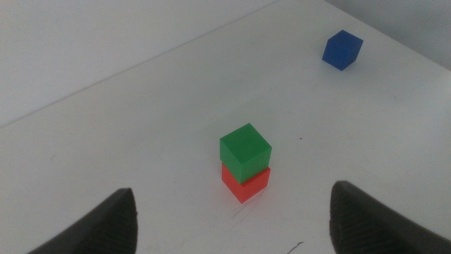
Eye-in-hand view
[INFO] the blue cube @ [343, 45] width, estimated (cm): 6.6
[INFO] distant one of the small matte green cube @ [244, 148], the blue cube @ [343, 45]: blue cube
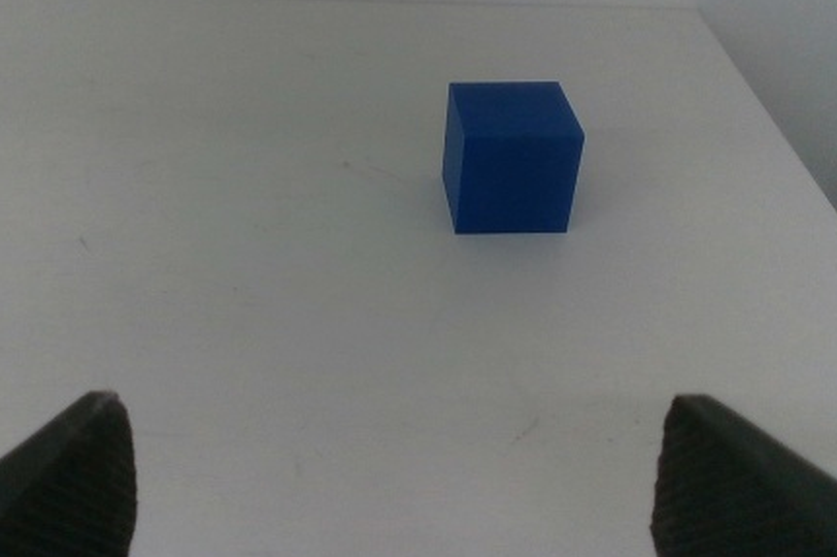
[INFO] the small matte dark-blue cube width, estimated (cm): 6.1
